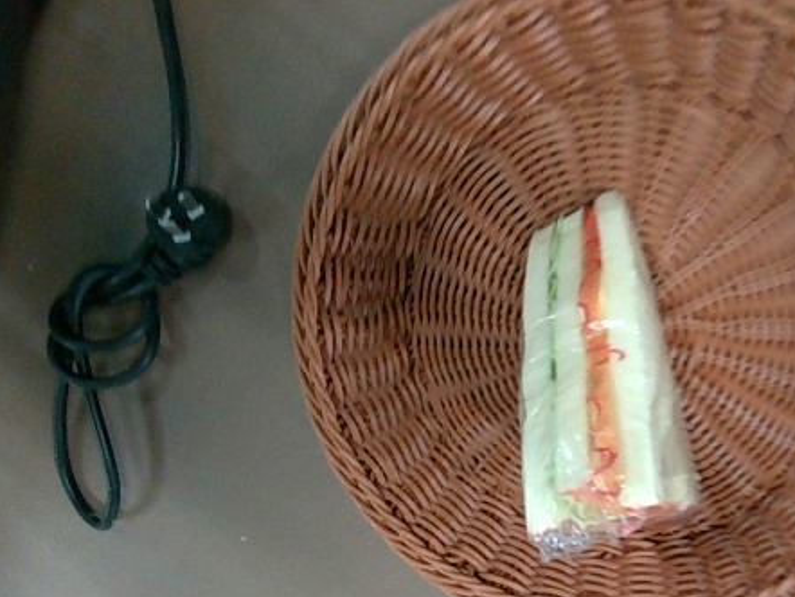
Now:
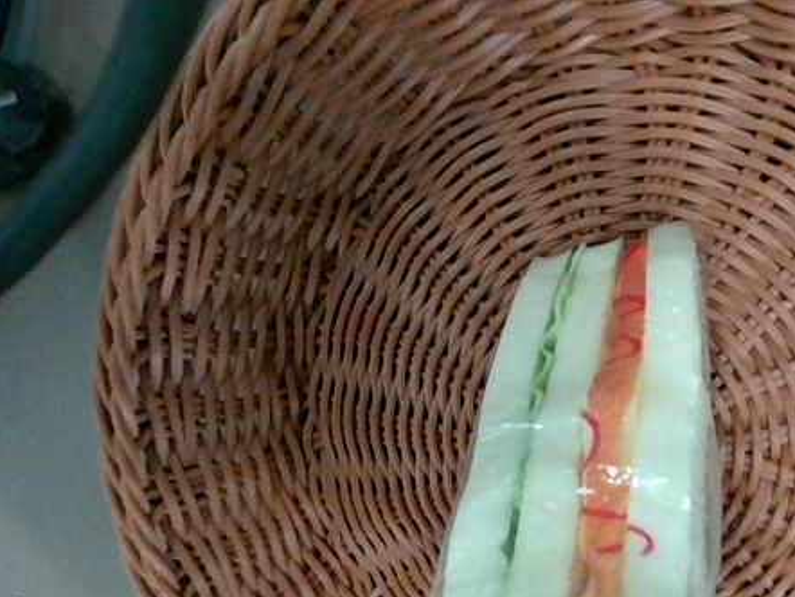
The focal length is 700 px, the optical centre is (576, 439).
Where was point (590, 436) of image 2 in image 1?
[583, 312]
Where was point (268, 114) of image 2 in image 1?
[367, 183]
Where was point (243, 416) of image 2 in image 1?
[379, 367]
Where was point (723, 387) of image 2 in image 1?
[661, 282]
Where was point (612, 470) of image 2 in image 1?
[595, 324]
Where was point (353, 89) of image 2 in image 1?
[410, 157]
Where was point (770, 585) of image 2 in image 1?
[716, 396]
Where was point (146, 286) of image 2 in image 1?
[318, 296]
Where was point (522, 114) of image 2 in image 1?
[509, 147]
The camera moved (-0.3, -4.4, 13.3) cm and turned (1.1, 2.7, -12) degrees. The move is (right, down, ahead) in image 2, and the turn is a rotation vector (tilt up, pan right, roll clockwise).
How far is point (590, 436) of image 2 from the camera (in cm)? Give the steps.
In image 1: (583, 312)
Lens distortion: small
Corrected for the turn = (583, 312) rotated by (-1.1, -2.7, 12) degrees = (575, 327)
Disparity in y = 327 - 436 = -109 px
Pixels from centre = 327 - 439 = -112 px
Depth = (focal length · move down - pixels from centre · move ahead) / disparity = (700 · (-4.4) - (-112) · 13.3) / (-109) = (-3080 - (-1489.6)) / (-109) = -1590.4 / (-109) = 14.6 cm
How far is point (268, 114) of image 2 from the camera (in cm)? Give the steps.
In image 1: (367, 183)
Lens distortion: small
Corrected for the turn = (367, 183) rotated by (-1.1, -2.7, 12) degrees = (390, 153)
Disparity in x = 390 - 268 = 122 px
Pixels from centre = 390 - 576 = -186 px
Depth = (focal length · move right - pixels from centre · move ahead) / disparity = (700 · (-0.3) - (-186) · 13.3) / 122 = (-210 - (-2473.8)) / 122 = 2263.8 / 122 = 18.6 cm
